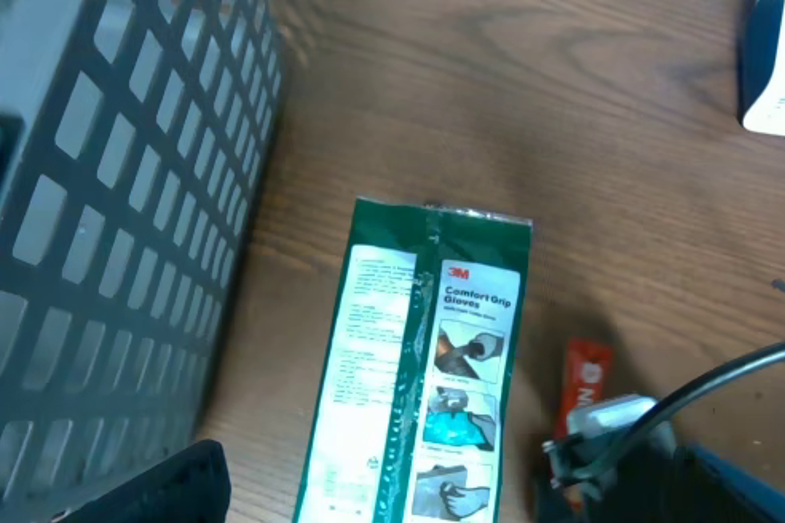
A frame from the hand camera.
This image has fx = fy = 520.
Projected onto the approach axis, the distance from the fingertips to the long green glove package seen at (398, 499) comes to 17.4 centimeters.
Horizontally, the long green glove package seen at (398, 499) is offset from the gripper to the left.
